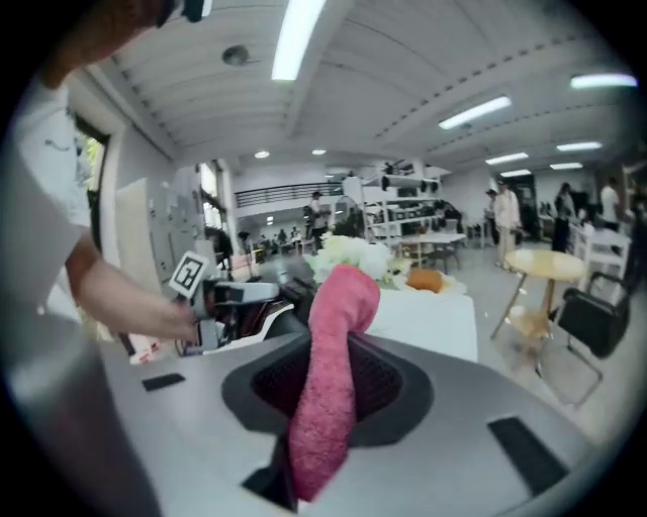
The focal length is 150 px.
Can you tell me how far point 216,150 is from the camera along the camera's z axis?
6.208 ft

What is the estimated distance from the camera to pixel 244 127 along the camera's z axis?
1.80 meters

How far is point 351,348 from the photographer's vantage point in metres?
0.09

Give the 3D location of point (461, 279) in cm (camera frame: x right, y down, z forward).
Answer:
(210.6, 36.9, 197.3)

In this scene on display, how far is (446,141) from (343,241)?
471.5cm

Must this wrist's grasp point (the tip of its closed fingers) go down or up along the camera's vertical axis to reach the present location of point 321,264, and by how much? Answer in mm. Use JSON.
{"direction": "up", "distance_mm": 38}

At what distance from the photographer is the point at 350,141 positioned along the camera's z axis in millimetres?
2667

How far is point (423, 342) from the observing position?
0.32 metres

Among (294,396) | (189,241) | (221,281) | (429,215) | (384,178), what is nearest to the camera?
(294,396)

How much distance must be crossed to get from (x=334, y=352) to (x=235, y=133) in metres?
3.08

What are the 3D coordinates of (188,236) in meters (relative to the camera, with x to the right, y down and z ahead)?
(-1.719, -0.237, 1.472)

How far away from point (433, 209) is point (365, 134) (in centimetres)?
226.4

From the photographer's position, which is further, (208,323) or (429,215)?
(429,215)

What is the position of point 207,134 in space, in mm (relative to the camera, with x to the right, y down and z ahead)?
(-1876, -1879, 1606)

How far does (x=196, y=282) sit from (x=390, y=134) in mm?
3683

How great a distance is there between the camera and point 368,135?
2.65 meters

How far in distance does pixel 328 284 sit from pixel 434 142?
4.73 meters

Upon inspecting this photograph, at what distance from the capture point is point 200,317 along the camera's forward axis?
0.18 metres

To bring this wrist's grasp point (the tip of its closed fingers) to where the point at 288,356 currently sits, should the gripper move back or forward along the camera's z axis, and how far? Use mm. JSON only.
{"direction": "back", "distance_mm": 36}

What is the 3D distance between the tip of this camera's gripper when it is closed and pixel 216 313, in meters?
0.20

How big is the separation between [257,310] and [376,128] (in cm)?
356.3

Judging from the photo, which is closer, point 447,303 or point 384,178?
point 447,303

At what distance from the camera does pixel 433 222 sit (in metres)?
3.07

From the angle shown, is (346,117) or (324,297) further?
(346,117)

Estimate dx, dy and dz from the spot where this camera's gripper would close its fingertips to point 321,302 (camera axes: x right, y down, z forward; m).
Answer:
(0.002, -0.019, 0.002)

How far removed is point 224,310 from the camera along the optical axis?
20.6 cm

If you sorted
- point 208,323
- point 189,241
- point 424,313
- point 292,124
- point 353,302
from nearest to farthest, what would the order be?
point 353,302, point 208,323, point 424,313, point 189,241, point 292,124
